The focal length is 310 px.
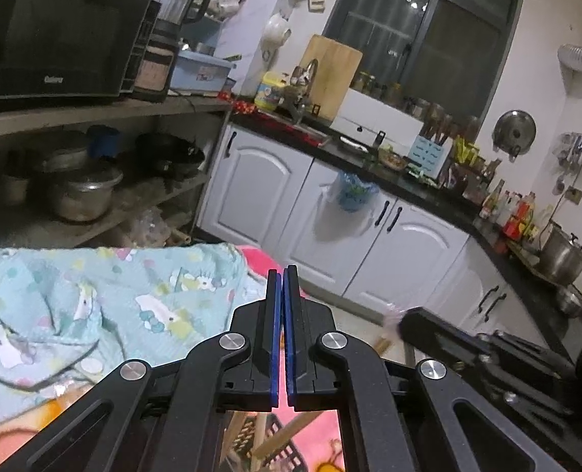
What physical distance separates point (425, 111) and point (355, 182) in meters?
0.851

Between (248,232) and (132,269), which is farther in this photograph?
(248,232)

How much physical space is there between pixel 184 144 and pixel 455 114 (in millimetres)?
1600

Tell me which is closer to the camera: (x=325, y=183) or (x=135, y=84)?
(x=135, y=84)

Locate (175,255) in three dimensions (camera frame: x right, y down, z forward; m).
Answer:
(-0.233, 0.042, 0.609)

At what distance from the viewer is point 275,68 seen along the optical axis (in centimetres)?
171.8

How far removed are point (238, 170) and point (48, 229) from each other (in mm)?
923

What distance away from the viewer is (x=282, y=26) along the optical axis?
142.3cm

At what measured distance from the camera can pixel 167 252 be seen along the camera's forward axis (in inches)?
23.85

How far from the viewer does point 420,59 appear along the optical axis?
1.630m

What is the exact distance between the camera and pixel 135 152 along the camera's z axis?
1.232 metres

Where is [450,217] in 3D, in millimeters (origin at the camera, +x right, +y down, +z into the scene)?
(729, -71, 1307)

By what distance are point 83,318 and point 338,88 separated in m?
1.742

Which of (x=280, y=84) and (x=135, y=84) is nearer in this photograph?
(x=135, y=84)

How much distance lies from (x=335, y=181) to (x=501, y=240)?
2.782 ft

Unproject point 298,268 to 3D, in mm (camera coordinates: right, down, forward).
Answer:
(36, 165, 1578)

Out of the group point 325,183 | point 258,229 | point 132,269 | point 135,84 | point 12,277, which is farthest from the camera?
point 258,229

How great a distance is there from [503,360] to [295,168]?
1.294 meters

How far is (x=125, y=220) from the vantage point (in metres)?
0.998

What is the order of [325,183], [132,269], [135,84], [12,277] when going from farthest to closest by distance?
[325,183], [135,84], [132,269], [12,277]

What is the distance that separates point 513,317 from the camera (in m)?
0.811

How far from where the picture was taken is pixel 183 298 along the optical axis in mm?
487

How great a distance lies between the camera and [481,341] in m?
0.138
